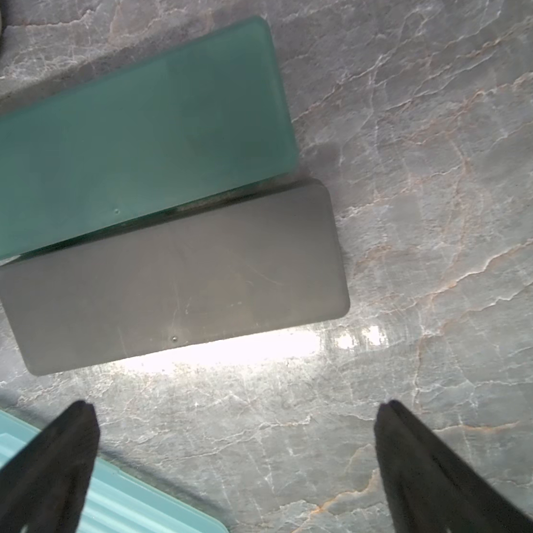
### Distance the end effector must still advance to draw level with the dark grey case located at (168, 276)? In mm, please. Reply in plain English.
82 mm or so.

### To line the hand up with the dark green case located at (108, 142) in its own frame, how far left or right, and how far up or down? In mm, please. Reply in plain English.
In the gripper frame, pointing the fingers straight at the dark green case located at (108, 142) calls for a shift of 62 mm left and 56 mm up.

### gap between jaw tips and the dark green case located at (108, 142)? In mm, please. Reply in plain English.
The dark green case located at (108, 142) is 131 mm away.

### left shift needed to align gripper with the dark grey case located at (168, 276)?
yes

